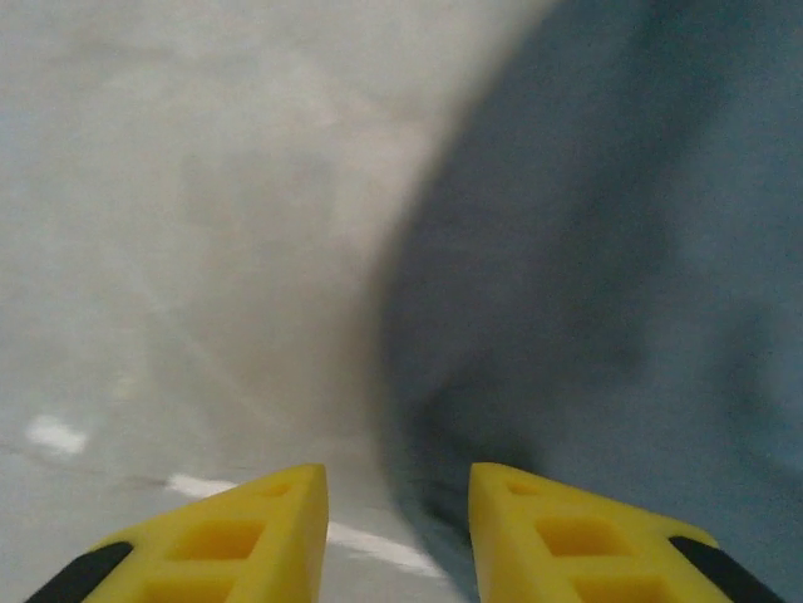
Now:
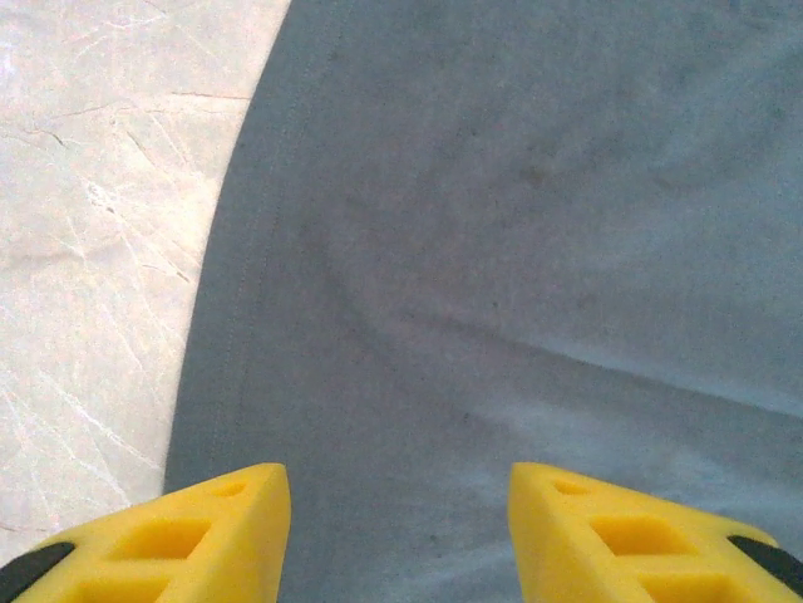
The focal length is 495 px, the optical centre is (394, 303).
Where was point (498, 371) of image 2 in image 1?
[722, 358]
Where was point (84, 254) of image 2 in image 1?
[195, 62]
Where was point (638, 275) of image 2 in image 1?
out of view
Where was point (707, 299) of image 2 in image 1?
out of view
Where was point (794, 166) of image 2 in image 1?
out of view
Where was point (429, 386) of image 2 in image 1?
[635, 362]
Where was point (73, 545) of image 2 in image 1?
on the gripper
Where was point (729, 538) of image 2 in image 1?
on the gripper
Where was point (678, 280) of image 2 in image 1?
out of view
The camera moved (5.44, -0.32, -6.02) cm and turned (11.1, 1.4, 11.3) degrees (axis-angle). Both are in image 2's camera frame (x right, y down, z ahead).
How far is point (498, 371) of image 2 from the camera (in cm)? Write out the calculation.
Same point in image 1: (722, 358)
Lens distortion: small
With the camera's turn undone = (722, 358) rotated by (-11.1, -1.4, -11.3) degrees = (728, 390)
Disparity in x = 728 - 498 = 230 px
Pixels from centre = 728 - 394 = 334 px
Depth = (focal length * move right - pixels from centre * move ahead) / disparity = (495 * 5.44 - 334 * (-6.02)) / 230 = (2692.8 - (-2010.68)) / 230 = 4703.48 / 230 = 20.4 cm
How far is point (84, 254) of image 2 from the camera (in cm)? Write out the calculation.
Same point in image 1: (195, 62)
Lens distortion: small
With the camera's turn undone = (195, 62) rotated by (-11.1, -1.4, -11.3) degrees = (162, 210)
Disparity in x = 162 - 84 = 78 px
Pixels from centre = 162 - 394 = -232 px
Depth = (focal length * move right - pixels from centre * move ahead) / disparity = (495 * 5.44 - (-232) * (-6.02)) / 78 = (2692.8 - 1396.64) / 78 = 1296.16 / 78 = 16.6 cm
